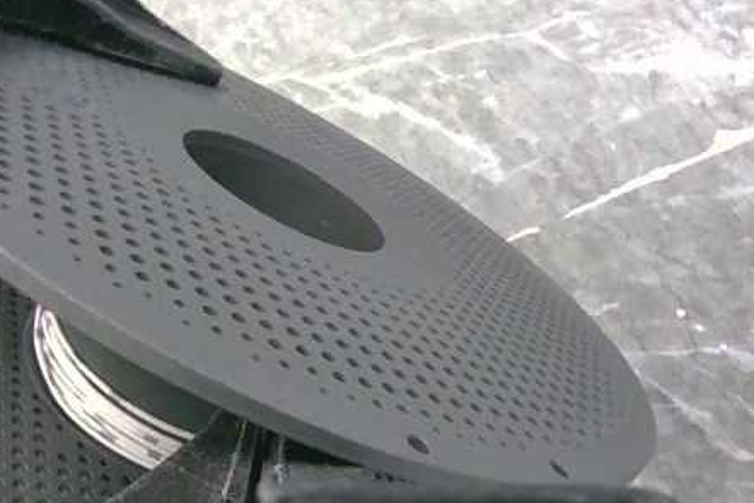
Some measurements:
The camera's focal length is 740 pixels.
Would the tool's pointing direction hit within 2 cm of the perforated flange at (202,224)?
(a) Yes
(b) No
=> (b)
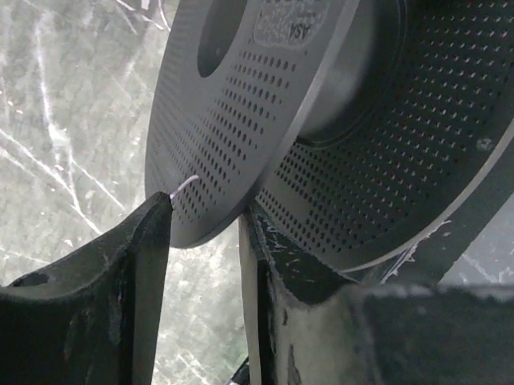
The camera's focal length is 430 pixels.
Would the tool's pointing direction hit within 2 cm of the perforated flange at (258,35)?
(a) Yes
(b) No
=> (b)
